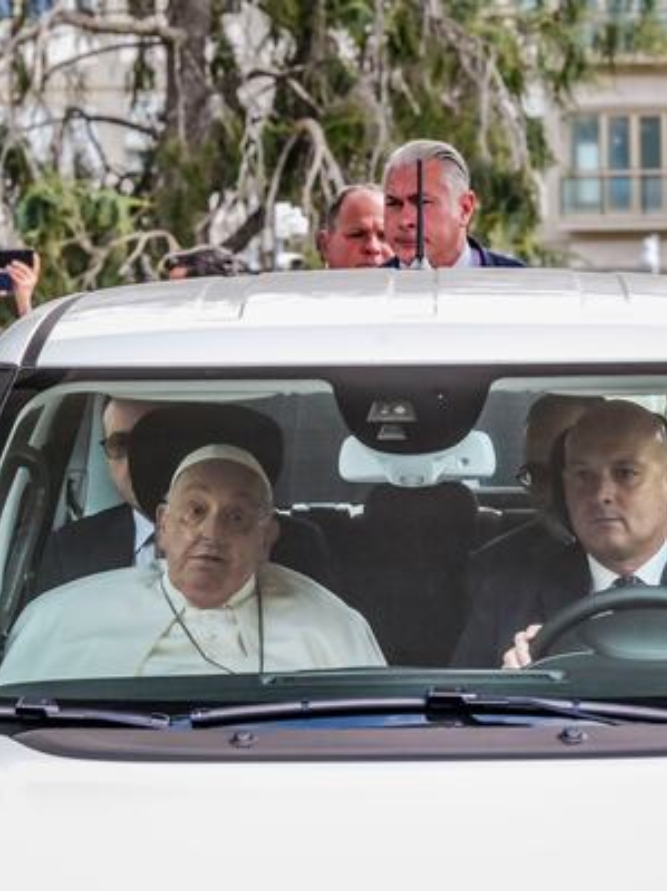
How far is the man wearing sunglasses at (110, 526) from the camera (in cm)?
696.1
